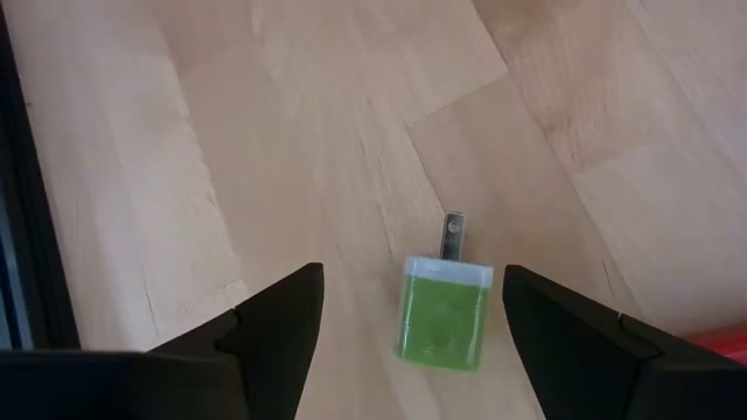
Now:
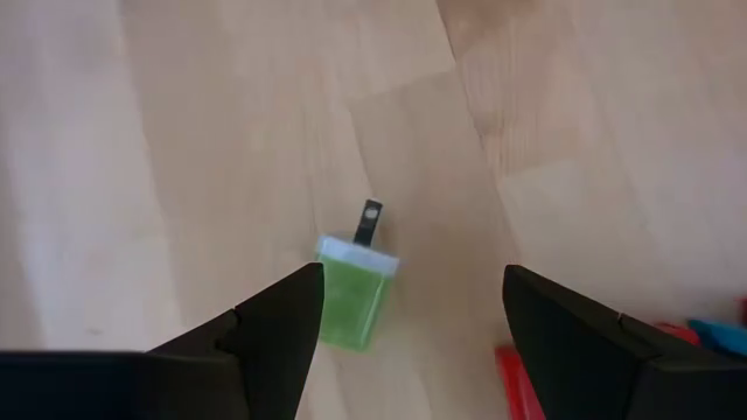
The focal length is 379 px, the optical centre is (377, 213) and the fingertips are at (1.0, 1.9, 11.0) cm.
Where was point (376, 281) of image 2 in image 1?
[474, 295]
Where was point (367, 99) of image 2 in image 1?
[423, 118]
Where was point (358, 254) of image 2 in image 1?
[450, 270]
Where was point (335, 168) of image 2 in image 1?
[402, 190]
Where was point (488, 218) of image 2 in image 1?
[571, 218]
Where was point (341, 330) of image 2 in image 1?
[432, 348]
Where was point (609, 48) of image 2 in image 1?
[673, 22]
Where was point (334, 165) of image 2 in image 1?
[400, 187]
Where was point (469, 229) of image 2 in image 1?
[553, 231]
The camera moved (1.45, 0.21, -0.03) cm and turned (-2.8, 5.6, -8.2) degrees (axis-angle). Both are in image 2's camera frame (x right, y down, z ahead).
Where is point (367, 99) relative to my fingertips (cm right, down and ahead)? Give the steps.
Same point in image 1: (423, 118)
Lens distortion: small
Without the rotation = (423, 118) rotated by (2.8, -5.6, 8.2) degrees = (401, 104)
Parallax in x = 401 − 367 = 34 px
Pixels from centre = 401 − 377 = 24 px
Depth = (focal length × move right − pixels from centre × move ahead) ÷ parallax = (379 × 1.45 − 24 × (-0.03)) ÷ 34 = (549.55 − (-0.72)) ÷ 34 = 550.27 ÷ 34 = 16.2 cm
Right of the camera = (x − centre x) × depth ÷ focal length = (367 − 377) × 16.2 ÷ 379 = -0.4 cm
Down from the camera = (y − centre y) × depth ÷ focal length = (99 − 213) × 16.2 ÷ 379 = -4.9 cm
From the fingertips = (right, down, depth) − fingertips = (-0.4, -4.9, 16.2) − (1.0, 1.9, 11.0) = (-1.4, -6.8, 5.2) cm
If I closed now, would that point be between the fingertips? no
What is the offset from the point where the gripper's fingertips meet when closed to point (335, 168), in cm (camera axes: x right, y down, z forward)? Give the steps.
Same point in image 1: (402, 190)
Lens distortion: small
Without the rotation = (402, 190) rotated by (2.8, -5.6, 8.2) degrees = (369, 173)
Parallax in x = 369 − 335 = 34 px
Pixels from centre = 369 − 377 = -8 px
Depth = (focal length × move right − pixels from centre × move ahead) ÷ parallax = (379 × 1.45 − (-8) × (-0.03)) ÷ 34 = (549.55 − 0.24) ÷ 34 = 549.31 ÷ 34 = 16.2 cm
Right of the camera = (x − centre x) × depth ÷ focal length = (335 − 377) × 16.2 ÷ 379 = -1.8 cm
Down from the camera = (y − centre y) × depth ÷ focal length = (168 − 213) × 16.2 ÷ 379 = -1.9 cm
From the fingertips = (right, down, depth) − fingertips = (-1.8, -1.9, 16.2) − (1.0, 1.9, 11.0) = (-2.8, -3.8, 5.2) cm
If I closed now, would that point be between the fingertips? no
